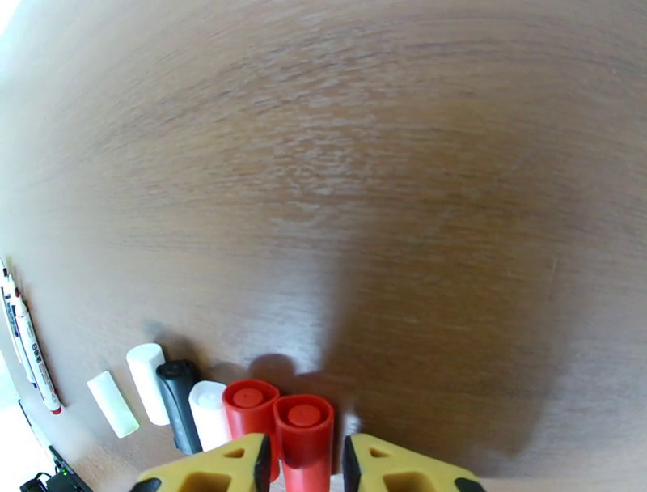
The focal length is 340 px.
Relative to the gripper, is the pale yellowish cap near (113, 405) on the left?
yep

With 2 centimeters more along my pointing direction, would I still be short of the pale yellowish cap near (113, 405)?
yep

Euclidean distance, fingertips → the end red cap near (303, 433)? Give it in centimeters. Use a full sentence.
From the end effector fingertips to the end red cap near (303, 433) it is 1.1 centimeters.

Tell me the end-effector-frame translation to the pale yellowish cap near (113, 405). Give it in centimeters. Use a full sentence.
The hand-frame displacement from the fingertips to the pale yellowish cap near (113, 405) is 11.3 centimeters to the left, 5.0 centimeters down and 4.2 centimeters forward.

